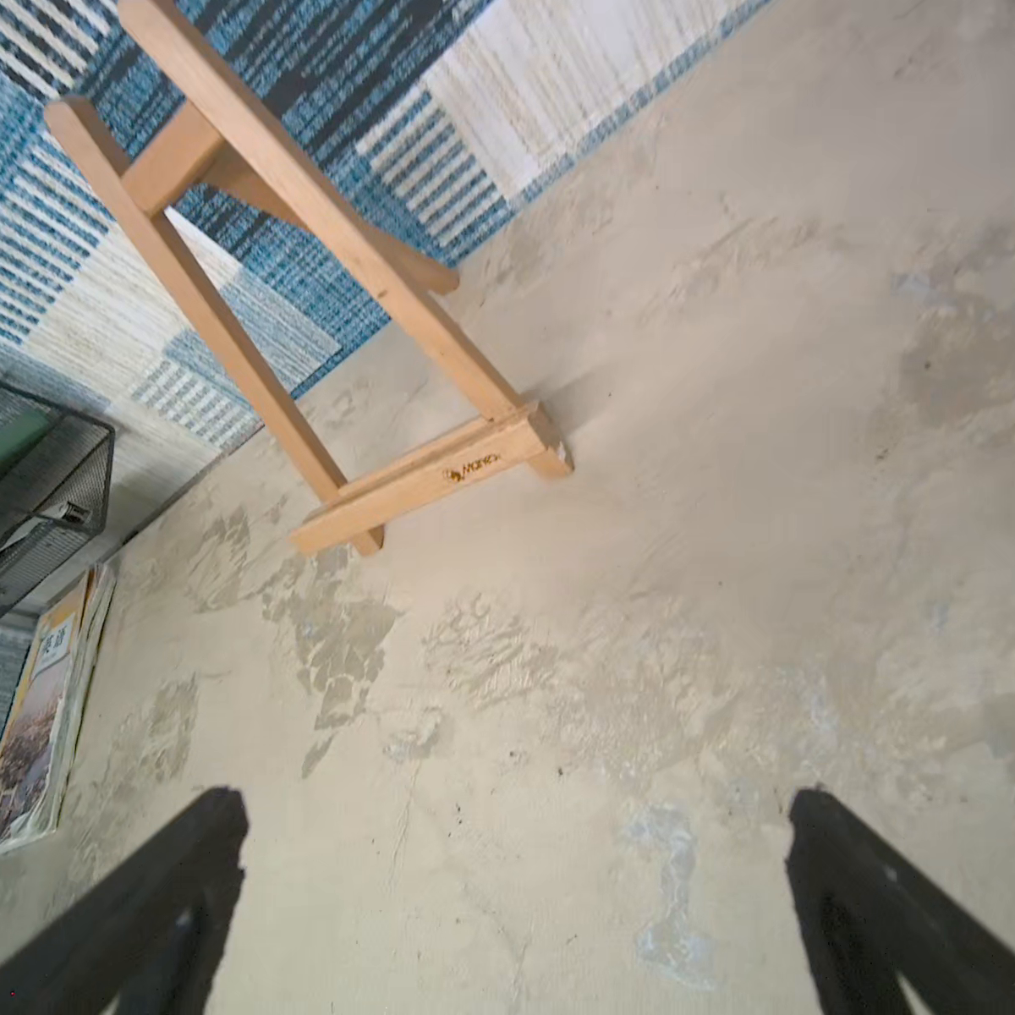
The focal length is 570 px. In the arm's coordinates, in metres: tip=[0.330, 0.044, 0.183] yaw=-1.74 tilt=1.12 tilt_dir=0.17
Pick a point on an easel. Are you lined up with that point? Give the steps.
Easel: pixel (222, 142)
Going straight down, the gripper lands at: (778, 857)
Error right in the image ≈ -0.129 m
Error up in the image ≈ 0.258 m
Image right, in the arm's axes = (cos(yaw), sin(yaw)) = (cos(-1.74), sin(-1.74)) = (-0.168, -0.986)
Image up, in the arm's axes = (-sin(yaw), cos(yaw)) = (0.986, -0.168)
Move = error right · image right + error up · image up = -0.129 · (-0.168, -0.986) + 0.258 · (0.986, -0.168) = (0.276, 0.084) m
New position = tip + move = (0.330, 0.044) + (0.276, 0.084) = (0.606, 0.128) m
Distance to move = √(0.276² + 0.084²) = 0.288 m
Lined up (within 0.02 m)? 0.288 ≥ 0.02, so no
